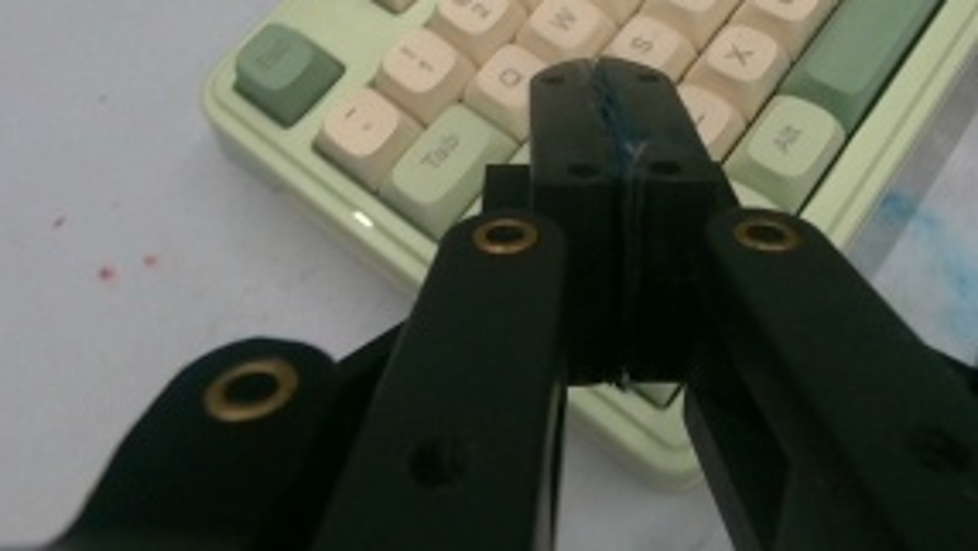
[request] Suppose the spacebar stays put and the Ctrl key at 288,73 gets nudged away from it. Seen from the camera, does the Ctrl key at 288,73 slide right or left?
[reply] Left
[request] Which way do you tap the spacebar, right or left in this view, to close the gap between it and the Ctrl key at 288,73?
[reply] Left
